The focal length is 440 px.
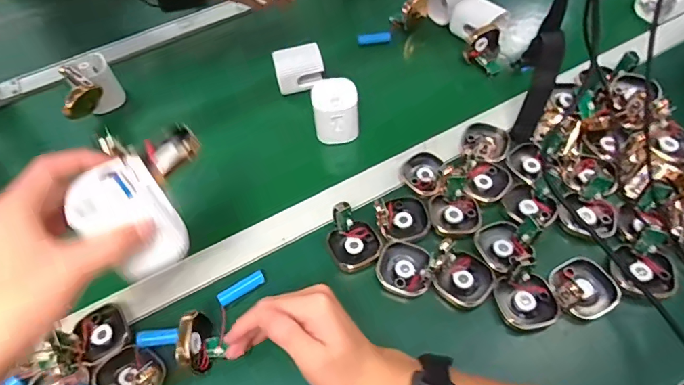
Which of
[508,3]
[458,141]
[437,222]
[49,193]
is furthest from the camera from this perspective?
[508,3]

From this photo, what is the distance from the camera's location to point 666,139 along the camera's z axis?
1.751 feet

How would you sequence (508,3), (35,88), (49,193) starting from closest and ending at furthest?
(49,193) → (35,88) → (508,3)

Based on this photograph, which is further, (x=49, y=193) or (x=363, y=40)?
(x=363, y=40)

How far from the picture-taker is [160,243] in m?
0.30

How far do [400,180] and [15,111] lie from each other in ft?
1.97

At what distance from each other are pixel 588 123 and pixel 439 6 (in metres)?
0.29

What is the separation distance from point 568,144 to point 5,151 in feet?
2.48

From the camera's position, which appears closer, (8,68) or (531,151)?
(531,151)

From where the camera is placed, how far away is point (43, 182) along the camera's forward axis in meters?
0.27

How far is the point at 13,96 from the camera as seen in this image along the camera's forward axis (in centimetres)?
66.4

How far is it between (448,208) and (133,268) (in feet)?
1.07

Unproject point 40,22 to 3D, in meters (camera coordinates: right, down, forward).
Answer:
(-0.582, -0.329, 0.818)

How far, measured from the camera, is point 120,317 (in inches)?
16.84

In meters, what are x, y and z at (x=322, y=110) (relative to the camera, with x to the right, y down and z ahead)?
(-0.025, -0.100, 0.529)

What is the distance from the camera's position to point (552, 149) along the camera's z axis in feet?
1.66

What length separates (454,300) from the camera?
0.43m

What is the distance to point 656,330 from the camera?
0.42 meters

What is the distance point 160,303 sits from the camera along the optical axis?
0.46 metres

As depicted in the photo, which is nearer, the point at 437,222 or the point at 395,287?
the point at 395,287

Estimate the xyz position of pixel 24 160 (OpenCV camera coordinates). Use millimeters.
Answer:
(-457, -47, 613)

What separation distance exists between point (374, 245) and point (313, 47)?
29.4 cm

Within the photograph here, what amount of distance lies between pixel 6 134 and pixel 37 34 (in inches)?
11.72
